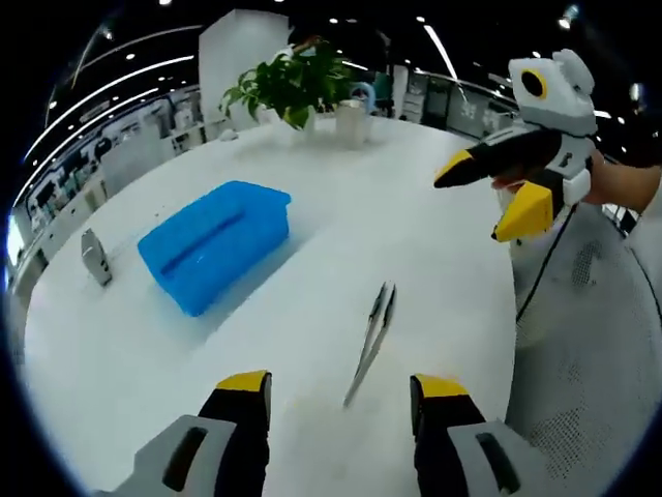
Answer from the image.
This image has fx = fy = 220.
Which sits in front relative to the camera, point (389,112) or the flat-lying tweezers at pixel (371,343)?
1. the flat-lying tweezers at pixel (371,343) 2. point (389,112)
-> 1
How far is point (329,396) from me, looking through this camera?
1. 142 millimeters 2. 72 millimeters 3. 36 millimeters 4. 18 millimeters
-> 1
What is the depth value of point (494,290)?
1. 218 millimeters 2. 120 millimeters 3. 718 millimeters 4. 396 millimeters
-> 1
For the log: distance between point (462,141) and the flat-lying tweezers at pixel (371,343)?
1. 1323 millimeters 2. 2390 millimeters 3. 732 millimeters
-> 1
